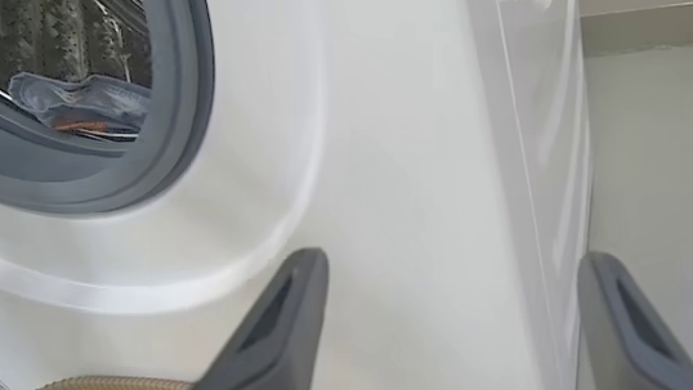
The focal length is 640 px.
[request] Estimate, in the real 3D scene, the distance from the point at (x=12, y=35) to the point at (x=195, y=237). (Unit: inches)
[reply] 11.5
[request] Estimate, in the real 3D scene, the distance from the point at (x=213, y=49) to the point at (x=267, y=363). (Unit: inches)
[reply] 10.5
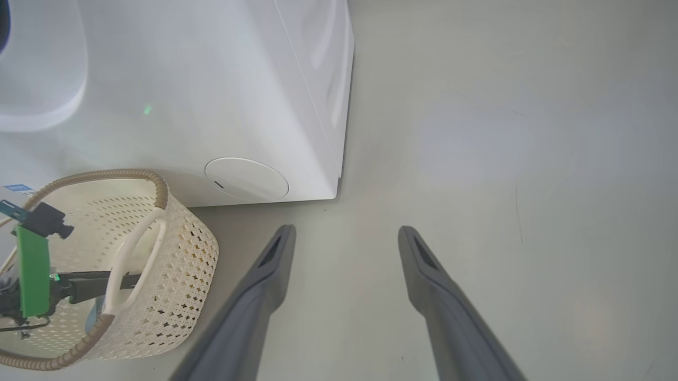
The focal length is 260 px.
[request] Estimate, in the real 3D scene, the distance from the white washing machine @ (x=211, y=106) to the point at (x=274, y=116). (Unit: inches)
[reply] 2.2
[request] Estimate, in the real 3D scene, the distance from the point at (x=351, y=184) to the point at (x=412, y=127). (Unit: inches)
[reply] 5.6
